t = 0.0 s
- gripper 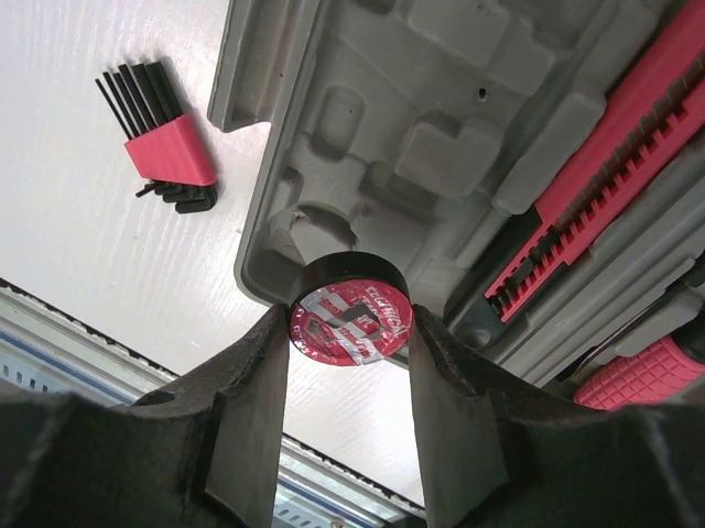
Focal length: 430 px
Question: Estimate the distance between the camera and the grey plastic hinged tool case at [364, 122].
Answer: Looks like 14.4 centimetres.

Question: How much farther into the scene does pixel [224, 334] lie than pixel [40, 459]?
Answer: The gap is 21.4 centimetres.

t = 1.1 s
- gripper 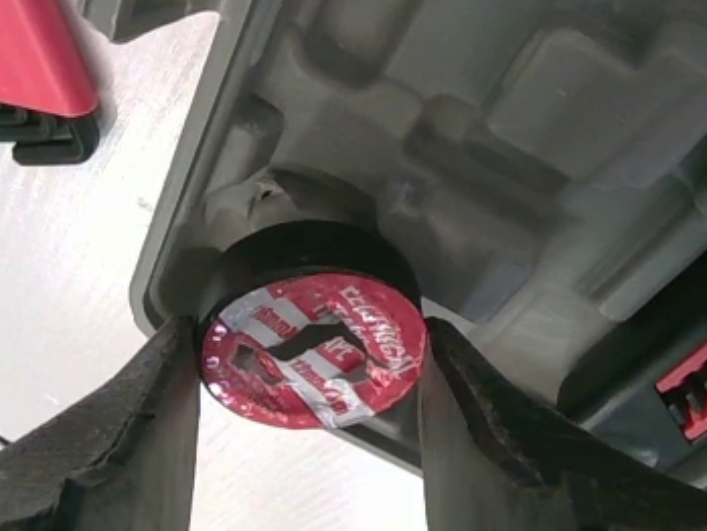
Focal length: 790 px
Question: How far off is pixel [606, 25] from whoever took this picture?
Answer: Estimated at 10.8 centimetres.

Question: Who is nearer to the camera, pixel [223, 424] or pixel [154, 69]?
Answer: Pixel [154, 69], by the look of it.

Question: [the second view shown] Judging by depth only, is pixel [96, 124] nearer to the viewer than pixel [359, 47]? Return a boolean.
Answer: False

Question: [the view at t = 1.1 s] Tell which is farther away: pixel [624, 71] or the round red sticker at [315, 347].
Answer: That would be the round red sticker at [315, 347].

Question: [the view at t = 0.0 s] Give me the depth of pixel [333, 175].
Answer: Estimated at 15.6 centimetres.

